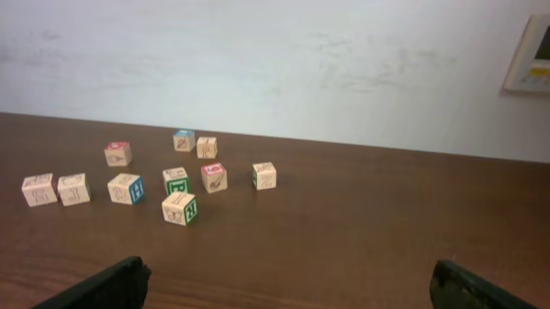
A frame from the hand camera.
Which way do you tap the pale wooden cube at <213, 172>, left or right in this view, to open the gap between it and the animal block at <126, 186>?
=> Right
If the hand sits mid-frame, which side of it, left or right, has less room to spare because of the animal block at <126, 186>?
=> Left
